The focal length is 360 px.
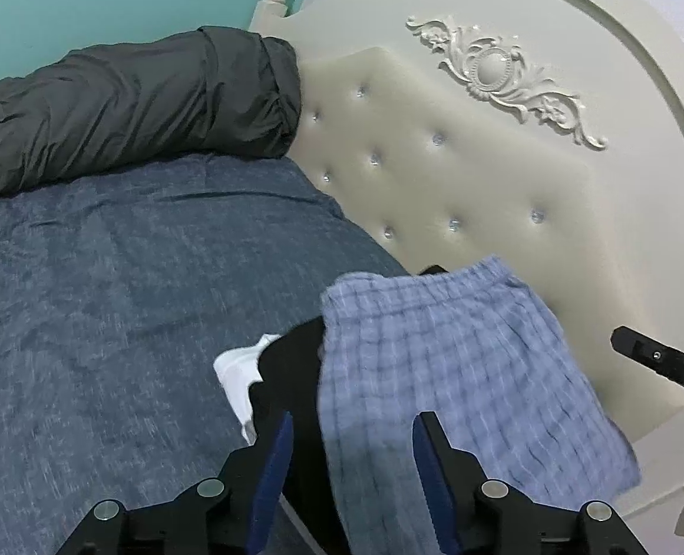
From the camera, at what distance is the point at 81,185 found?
55.1 cm

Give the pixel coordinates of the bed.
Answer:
(55,392)

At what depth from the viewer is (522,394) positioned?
0.658 ft

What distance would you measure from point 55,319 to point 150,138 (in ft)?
1.340

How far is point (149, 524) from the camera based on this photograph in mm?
57

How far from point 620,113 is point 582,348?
32.7cm

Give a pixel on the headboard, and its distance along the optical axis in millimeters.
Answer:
(468,169), 509 millimeters

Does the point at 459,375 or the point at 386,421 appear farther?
the point at 459,375

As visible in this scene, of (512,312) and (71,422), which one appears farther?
(71,422)

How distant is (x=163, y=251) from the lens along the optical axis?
51.3cm

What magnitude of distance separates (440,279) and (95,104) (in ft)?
2.277

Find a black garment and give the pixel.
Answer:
(290, 381)

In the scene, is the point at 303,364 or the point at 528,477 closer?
the point at 528,477

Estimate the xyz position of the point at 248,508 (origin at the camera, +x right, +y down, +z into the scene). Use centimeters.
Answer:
(-2.1, 4.9, 6.4)

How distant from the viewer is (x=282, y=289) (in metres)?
0.530

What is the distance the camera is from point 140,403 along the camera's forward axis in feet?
1.125

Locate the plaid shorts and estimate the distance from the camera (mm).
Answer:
(443, 368), 202 mm

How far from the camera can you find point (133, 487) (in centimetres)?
27.3

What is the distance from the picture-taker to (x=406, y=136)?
57.5 centimetres

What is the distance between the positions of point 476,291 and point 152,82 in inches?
27.43

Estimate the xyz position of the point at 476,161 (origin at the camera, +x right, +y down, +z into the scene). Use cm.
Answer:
(19.7, -17.6, 49.5)
